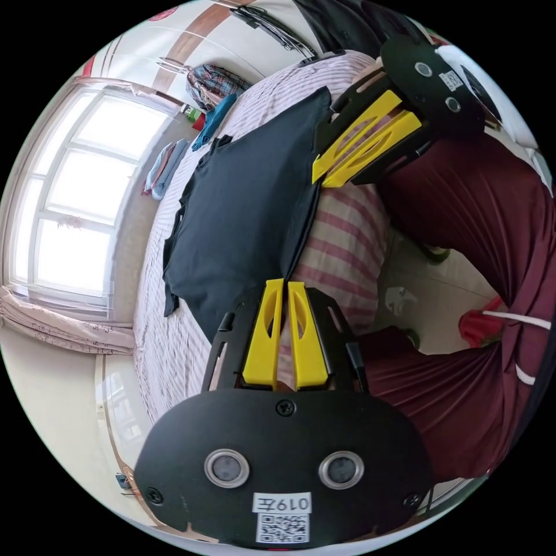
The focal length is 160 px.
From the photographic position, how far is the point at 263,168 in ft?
1.185

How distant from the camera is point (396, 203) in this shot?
12.16 inches

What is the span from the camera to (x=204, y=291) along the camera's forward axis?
0.473 meters

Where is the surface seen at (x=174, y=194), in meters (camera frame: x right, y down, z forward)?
(-0.955, -0.790, 1.167)

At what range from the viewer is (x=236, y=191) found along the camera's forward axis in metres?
0.434

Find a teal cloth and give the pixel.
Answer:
(214, 119)

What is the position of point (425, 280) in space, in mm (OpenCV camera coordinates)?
(838, -14, 716)

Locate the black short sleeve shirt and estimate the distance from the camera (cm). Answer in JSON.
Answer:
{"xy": [244, 196], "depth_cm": 40.2}

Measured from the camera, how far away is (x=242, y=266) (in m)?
0.363

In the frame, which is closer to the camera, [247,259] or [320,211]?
[320,211]

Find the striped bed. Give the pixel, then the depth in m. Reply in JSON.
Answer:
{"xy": [347, 244], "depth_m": 0.285}

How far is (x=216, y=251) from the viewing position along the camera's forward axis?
45.6cm

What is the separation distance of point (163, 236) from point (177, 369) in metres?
1.051

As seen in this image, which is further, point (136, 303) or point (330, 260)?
point (136, 303)

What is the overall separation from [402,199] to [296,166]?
25.1cm

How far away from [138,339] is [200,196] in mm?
2224

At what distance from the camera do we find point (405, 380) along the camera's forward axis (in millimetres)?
191

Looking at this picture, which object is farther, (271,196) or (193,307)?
(193,307)

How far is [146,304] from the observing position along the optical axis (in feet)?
4.395

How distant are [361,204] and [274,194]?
0.593 ft
